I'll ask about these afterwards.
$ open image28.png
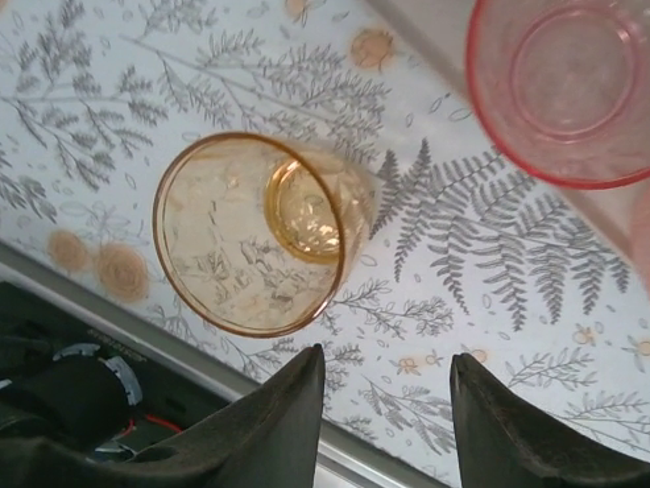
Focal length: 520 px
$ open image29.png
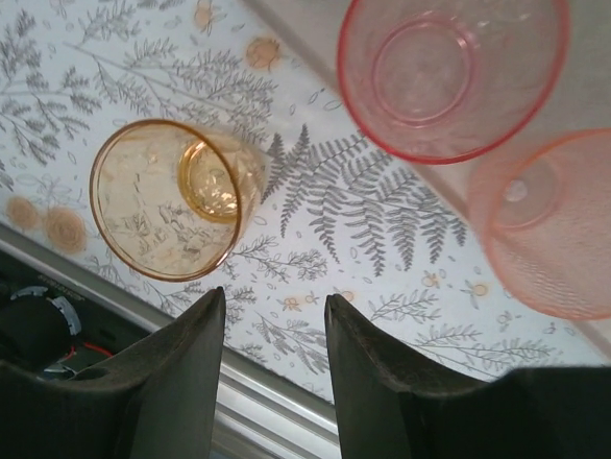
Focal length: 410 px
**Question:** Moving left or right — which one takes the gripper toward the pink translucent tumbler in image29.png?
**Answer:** Right

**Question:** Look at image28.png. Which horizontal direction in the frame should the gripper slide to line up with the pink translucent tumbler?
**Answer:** Right

